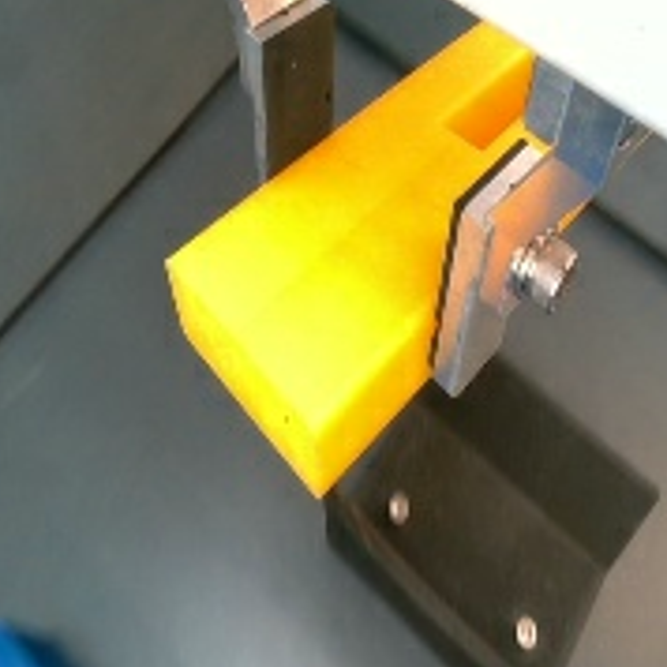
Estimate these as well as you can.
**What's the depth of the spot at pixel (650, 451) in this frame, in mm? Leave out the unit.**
315

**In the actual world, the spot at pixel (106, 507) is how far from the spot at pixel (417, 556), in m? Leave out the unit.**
0.166

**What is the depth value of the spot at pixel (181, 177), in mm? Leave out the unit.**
386

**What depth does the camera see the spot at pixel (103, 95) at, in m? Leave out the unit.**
0.362

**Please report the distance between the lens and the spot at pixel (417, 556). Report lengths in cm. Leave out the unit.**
29.1

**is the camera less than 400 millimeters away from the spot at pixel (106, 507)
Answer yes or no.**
yes

